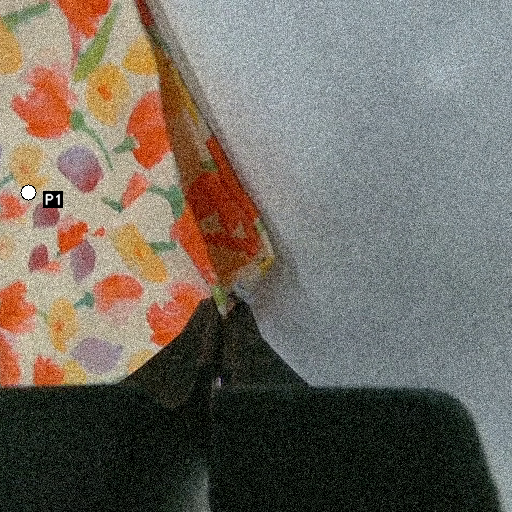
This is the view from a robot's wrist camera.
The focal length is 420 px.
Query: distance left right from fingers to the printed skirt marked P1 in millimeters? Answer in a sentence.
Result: For the fingers to line up with the printed skirt marked P1, the hand should shift 88 mm left.
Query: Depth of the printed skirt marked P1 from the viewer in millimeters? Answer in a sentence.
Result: The z-distance from the camera to the printed skirt marked P1 is 181 mm.
